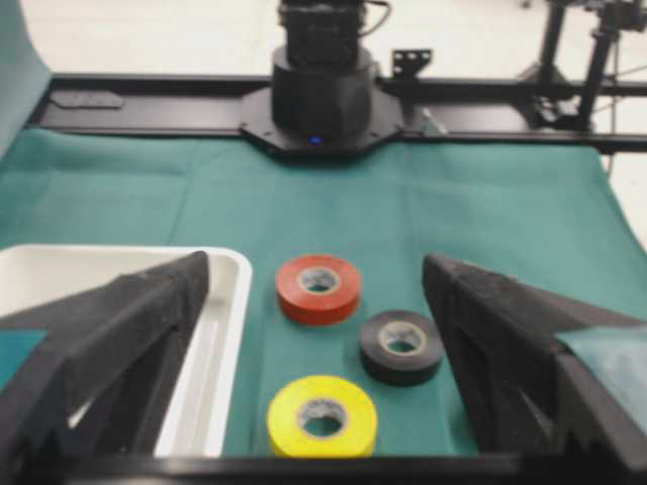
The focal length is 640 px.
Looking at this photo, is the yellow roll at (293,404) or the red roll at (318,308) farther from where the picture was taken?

That's the red roll.

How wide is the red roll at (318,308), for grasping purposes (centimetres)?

About 7.3 centimetres.

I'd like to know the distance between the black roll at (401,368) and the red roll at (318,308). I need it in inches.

Roughly 3.6 inches in a straight line.

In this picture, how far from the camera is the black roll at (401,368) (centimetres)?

It's about 48.3 centimetres away.

